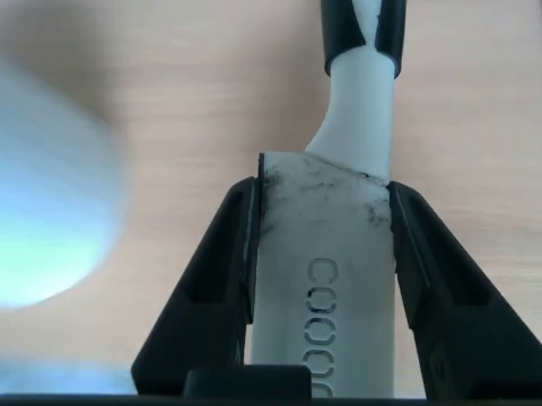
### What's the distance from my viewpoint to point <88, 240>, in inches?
About 11.8 inches.

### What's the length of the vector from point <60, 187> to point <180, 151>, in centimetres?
About 10.9 centimetres.

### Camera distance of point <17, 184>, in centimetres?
About 23.0 centimetres.

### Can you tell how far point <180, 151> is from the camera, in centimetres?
About 34.4 centimetres.

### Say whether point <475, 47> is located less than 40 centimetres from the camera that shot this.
Yep.

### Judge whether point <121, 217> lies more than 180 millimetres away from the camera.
Yep.

